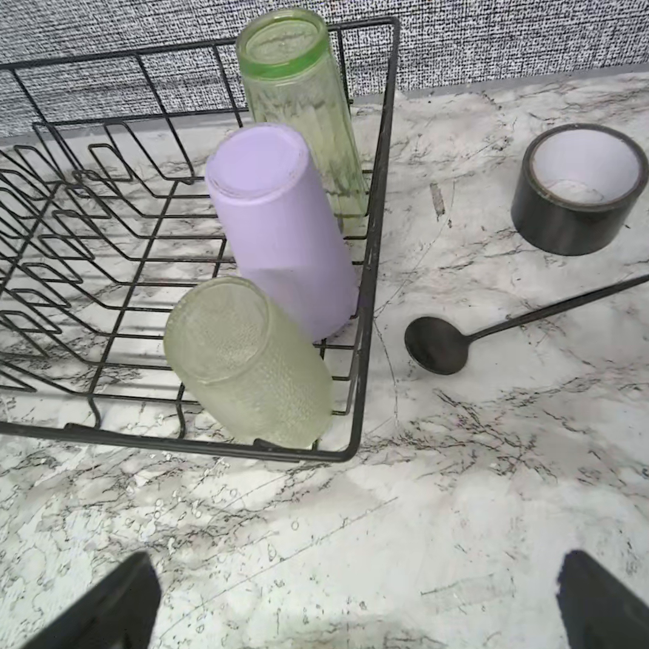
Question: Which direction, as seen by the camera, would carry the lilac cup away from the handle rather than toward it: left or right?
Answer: left

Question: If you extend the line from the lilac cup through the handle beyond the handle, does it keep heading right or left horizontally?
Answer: right

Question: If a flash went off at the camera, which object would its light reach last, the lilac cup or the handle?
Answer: the handle

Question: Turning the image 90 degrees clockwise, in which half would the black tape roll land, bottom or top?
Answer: bottom

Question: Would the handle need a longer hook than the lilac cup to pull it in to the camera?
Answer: yes

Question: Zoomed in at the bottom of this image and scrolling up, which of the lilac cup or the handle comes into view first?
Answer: the handle

